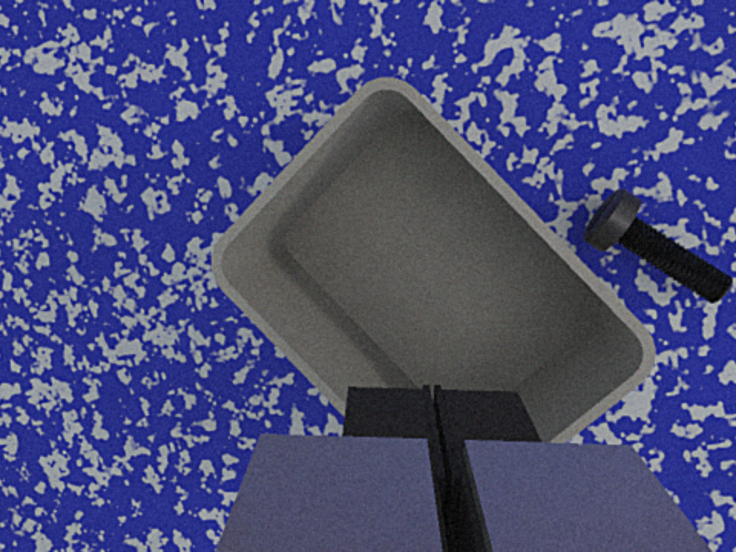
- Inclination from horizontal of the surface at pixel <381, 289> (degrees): 0
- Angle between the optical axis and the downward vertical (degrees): 14
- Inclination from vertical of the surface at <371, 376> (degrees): 0
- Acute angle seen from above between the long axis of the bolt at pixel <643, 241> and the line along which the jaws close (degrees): 31
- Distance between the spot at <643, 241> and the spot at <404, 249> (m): 0.073
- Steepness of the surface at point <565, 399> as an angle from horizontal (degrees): 90
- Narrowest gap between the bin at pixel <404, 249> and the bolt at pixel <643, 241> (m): 0.005
